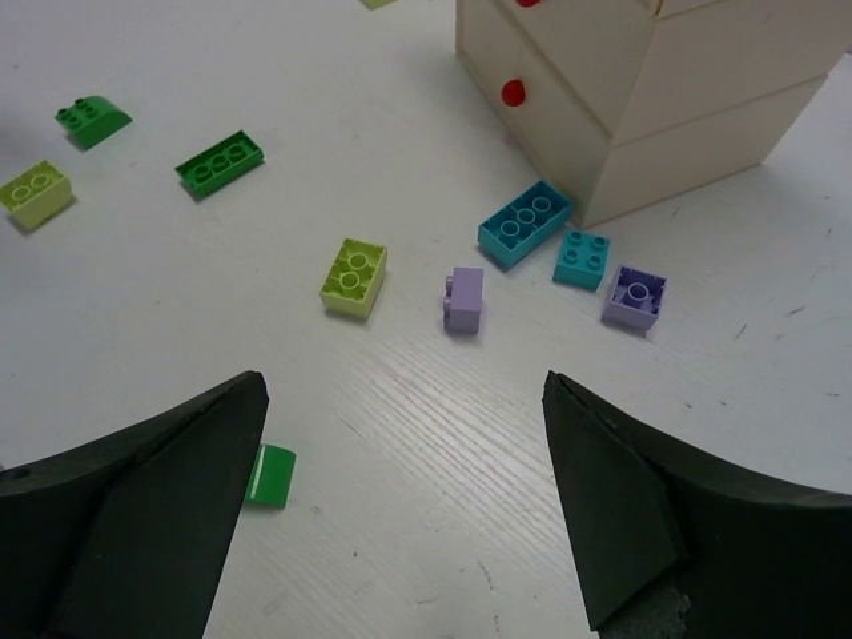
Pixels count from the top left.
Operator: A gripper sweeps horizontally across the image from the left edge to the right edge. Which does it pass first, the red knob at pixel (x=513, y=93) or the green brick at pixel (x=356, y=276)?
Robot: The green brick.
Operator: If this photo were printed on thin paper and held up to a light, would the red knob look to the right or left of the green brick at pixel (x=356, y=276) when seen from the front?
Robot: Right.
